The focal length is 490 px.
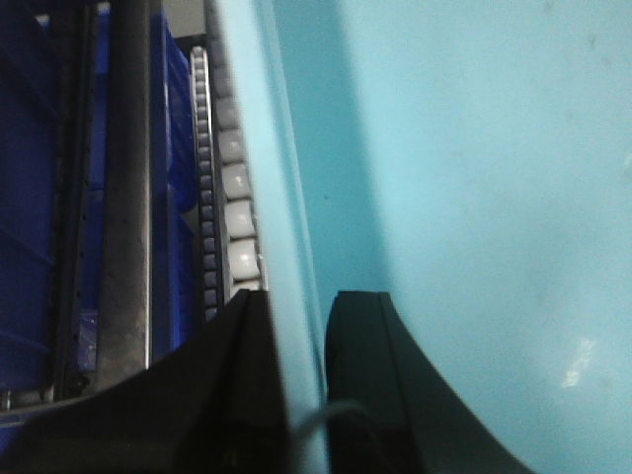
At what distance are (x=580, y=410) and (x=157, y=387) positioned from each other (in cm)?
16.8

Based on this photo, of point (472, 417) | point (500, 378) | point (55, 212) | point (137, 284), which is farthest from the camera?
point (55, 212)

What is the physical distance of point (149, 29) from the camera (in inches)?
17.41

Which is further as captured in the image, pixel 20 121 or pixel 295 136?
pixel 20 121

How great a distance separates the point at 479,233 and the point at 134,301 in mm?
238

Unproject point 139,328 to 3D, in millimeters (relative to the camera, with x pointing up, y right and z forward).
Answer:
(-77, -112, 331)

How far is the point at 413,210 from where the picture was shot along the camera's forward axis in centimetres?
20.6

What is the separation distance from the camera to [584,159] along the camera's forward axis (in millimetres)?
200

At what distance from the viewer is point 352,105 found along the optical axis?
0.217m

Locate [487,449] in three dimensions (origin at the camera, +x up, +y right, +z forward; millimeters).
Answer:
(-31, 24, 64)

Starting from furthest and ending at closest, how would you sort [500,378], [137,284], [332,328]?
[137,284], [500,378], [332,328]

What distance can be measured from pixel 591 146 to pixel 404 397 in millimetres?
169

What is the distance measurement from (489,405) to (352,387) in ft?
0.416

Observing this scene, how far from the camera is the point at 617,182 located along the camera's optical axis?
19.8 cm

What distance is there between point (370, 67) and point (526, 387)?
0.477 feet

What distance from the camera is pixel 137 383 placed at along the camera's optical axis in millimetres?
75

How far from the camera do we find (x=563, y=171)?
200 mm

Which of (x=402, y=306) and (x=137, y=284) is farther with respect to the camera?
(x=137, y=284)

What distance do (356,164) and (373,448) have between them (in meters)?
0.153

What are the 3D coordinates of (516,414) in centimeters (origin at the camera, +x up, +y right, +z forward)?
(-7.4, 7.9, 18.1)

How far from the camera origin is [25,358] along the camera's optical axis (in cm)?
35.4

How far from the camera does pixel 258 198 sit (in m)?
0.090
